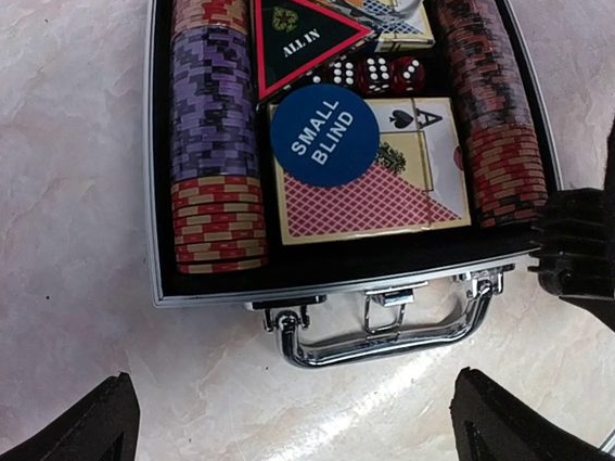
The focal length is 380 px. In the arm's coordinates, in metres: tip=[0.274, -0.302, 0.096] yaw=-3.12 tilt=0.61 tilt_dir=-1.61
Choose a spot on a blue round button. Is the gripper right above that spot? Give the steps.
Blue round button: at (324, 128)
Going straight down, the gripper lands at: (285, 348)
Error right in the picture ≈ 0.019 m
Error up in the picture ≈ 0.096 m
Picture right, in the arm's axes = (cos(yaw), sin(yaw)) = (cos(-3.12), sin(-3.12)) = (-1.000, -0.022)
Picture up, in the arm's axes = (-sin(yaw), cos(yaw)) = (0.022, -1.000)
Move = error right × picture right + error up × picture up = 0.019 × (-1.000, -0.022) + 0.096 × (0.022, -1.000) = (-0.017, -0.096) m
New position = tip + move = (0.274, -0.302) + (-0.017, -0.096) = (0.257, -0.398) m
Length of the move = √((-0.017)² + (-0.096)²) = 0.097 m
Lined up (within 0.02 m)? 0.097 ≥ 0.02, so no
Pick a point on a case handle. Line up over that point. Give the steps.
Case handle: at (382, 342)
Going straight down, the gripper lands at: (285, 348)
Error right in the picture ≈ 0.048 m
Error up in the picture ≈ -0.002 m
Picture right, in the arm's axes = (cos(yaw), sin(yaw)) = (cos(-3.12), sin(-3.12)) = (-1.000, -0.022)
Picture up, in the arm's axes = (-sin(yaw), cos(yaw)) = (0.022, -1.000)
Move = error right × picture right + error up × picture up = 0.048 × (-1.000, -0.022) + (-0.002) × (0.022, -1.000) = (-0.048, 0.001) m
New position = tip + move = (0.274, -0.302) + (-0.048, 0.001) = (0.226, -0.301) m
Length of the move = √((-0.048)² + 0.001²) = 0.048 m
Lined up before moving (within 0.02 m)? 0.048 ≥ 0.02, so no
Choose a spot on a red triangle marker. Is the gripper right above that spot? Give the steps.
Red triangle marker: at (298, 33)
Going straight down, the gripper lands at: (285, 348)
Error right in the picture ≈ 0.008 m
Error up in the picture ≈ 0.140 m
Picture right, in the arm's axes = (cos(yaw), sin(yaw)) = (cos(-3.12), sin(-3.12)) = (-1.000, -0.022)
Picture up, in the arm's axes = (-sin(yaw), cos(yaw)) = (0.022, -1.000)
Move = error right × picture right + error up × picture up = 0.008 × (-1.000, -0.022) + 0.140 × (0.022, -1.000) = (-0.005, -0.140) m
New position = tip + move = (0.274, -0.302) + (-0.005, -0.140) = (0.269, -0.442) m
Length of the move = √((-0.005)² + (-0.140)²) = 0.140 m
Lined up (within 0.02 m)? 0.140 ≥ 0.02, so no
